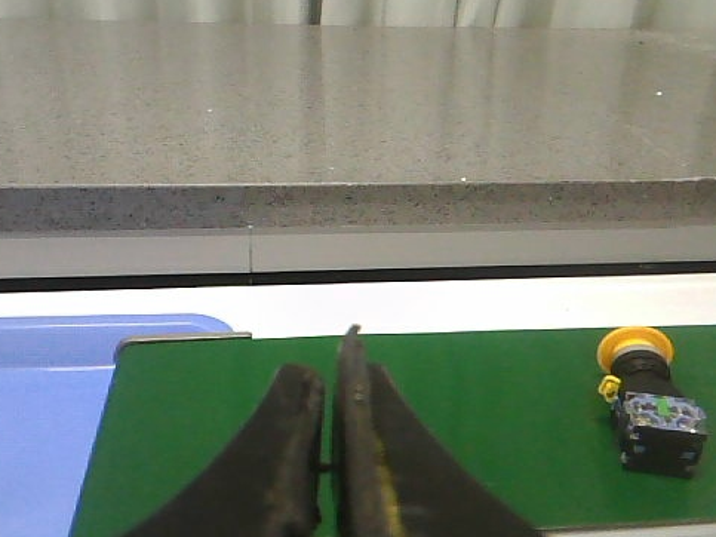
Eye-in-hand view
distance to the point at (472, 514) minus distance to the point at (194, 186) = -0.49 m
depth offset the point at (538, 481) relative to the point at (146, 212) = -0.22 m
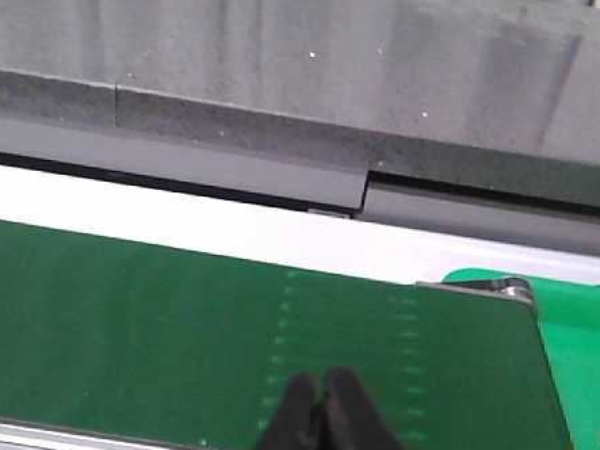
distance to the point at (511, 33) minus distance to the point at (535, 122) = 0.25 m
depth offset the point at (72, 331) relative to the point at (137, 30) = -0.32 m
